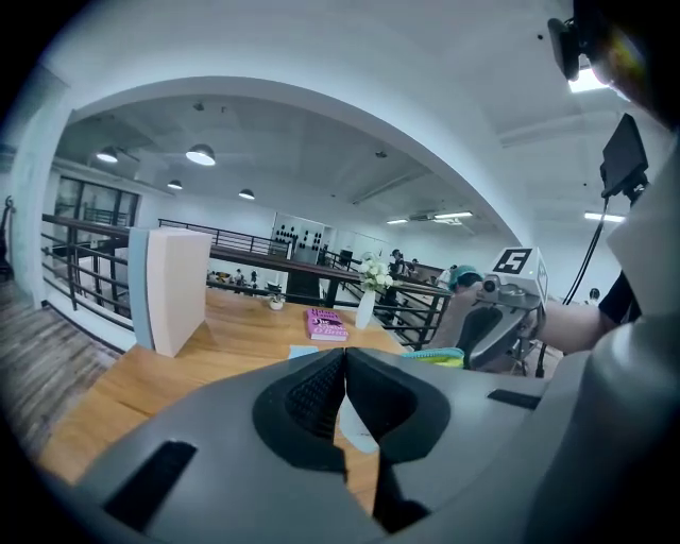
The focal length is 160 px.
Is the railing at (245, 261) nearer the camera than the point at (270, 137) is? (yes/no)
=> Yes.
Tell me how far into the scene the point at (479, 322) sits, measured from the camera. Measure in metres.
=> 0.18
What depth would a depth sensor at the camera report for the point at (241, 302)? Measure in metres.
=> 0.72
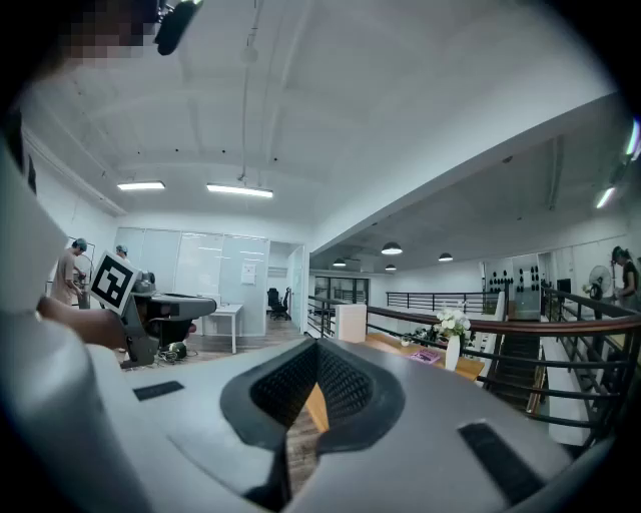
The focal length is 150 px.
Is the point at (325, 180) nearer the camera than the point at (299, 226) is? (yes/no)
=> Yes.
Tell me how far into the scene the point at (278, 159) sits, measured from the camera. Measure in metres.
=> 2.68
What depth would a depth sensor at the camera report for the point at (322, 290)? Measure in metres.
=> 6.37
